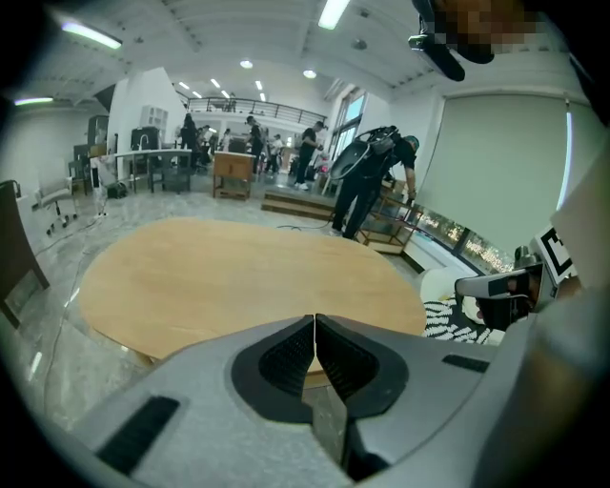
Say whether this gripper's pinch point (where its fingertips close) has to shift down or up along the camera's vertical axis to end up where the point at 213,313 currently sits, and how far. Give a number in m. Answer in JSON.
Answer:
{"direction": "down", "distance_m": 0.067}

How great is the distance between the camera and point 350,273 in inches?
16.58

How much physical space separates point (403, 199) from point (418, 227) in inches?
19.32

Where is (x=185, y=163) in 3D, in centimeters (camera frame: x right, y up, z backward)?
(-221.1, 144.2, -191.0)

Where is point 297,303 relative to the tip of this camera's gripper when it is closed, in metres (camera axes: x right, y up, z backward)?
(-0.032, -0.068, -0.172)

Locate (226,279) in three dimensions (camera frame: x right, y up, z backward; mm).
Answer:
(-179, -77, -283)

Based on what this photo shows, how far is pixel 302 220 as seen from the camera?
6.699 ft

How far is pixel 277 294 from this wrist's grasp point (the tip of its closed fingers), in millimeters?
202

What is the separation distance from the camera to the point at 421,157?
1.52 meters

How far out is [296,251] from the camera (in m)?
0.46

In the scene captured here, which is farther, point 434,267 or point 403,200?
point 403,200

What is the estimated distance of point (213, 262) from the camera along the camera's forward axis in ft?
1.03

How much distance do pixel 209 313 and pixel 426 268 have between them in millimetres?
1971

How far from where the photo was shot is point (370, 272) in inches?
17.68

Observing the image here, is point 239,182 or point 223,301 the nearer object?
point 223,301

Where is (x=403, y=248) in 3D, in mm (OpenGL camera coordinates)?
(1276, -57, -1763)

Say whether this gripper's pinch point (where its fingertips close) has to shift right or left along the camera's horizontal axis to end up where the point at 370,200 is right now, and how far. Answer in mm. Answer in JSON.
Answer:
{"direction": "right", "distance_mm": 575}

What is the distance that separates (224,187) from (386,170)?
2.52 metres

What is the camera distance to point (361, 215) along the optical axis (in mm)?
1385

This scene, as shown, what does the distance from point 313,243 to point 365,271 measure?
206mm

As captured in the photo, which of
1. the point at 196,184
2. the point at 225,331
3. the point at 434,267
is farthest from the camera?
the point at 196,184

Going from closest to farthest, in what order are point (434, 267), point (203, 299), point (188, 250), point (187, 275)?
1. point (203, 299)
2. point (187, 275)
3. point (188, 250)
4. point (434, 267)

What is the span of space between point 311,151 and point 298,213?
162.0cm

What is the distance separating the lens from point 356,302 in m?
0.32

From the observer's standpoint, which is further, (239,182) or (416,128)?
(239,182)

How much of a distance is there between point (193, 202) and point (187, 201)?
0.12 metres

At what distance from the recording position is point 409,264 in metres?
1.67
